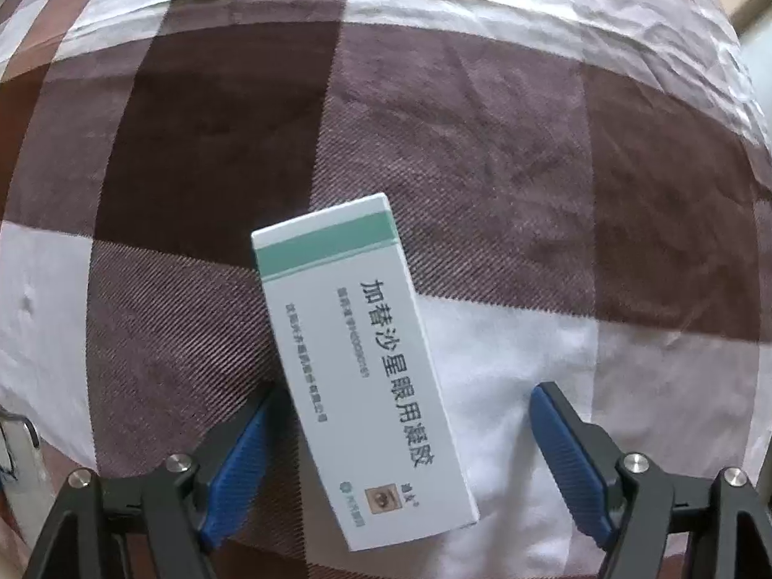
(1) Grasp planning: width of the cardboard box @ (x=333, y=268)? Reply in plain English.
Solution: It's about 0.031 meters across.
